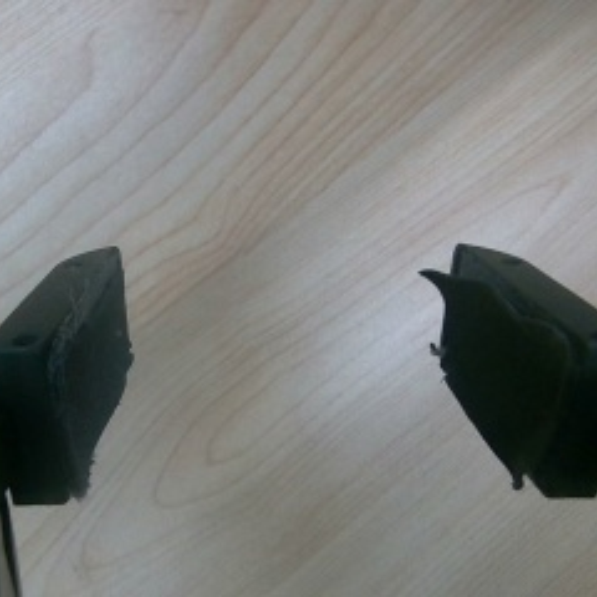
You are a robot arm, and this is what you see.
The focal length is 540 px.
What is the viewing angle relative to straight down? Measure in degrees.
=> 10°
